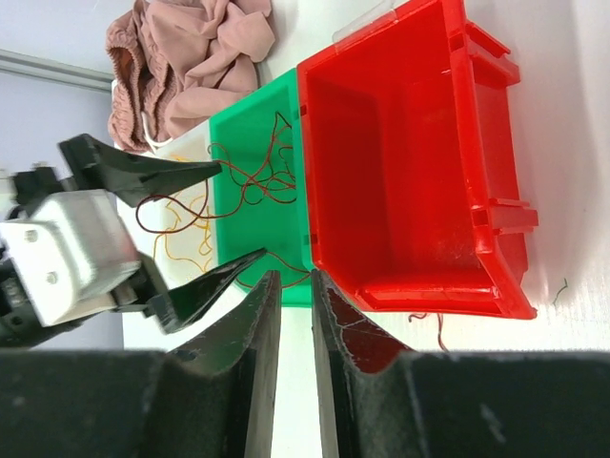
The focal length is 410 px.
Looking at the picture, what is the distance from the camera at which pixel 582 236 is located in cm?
23.3

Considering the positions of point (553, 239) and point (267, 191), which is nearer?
point (553, 239)

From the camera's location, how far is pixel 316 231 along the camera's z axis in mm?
276

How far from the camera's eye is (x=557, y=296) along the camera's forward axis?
0.24 meters

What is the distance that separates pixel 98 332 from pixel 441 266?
70.7 centimetres

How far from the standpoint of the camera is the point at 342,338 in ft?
0.28

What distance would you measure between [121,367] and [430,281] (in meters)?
0.25

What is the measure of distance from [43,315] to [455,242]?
24.7 cm

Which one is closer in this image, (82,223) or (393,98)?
(82,223)

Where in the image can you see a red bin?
(393,143)

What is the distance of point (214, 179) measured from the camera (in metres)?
0.37

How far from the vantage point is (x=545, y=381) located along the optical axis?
0.03 meters

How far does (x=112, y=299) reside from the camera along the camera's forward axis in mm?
219

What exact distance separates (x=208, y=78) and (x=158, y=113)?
121 millimetres

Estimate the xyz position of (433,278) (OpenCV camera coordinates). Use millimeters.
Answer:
(82, 31, 264)

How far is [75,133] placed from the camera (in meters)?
0.79

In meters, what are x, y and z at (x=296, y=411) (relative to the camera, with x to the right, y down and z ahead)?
(-0.008, 0.184, 0.412)

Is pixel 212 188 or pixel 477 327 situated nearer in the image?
pixel 477 327
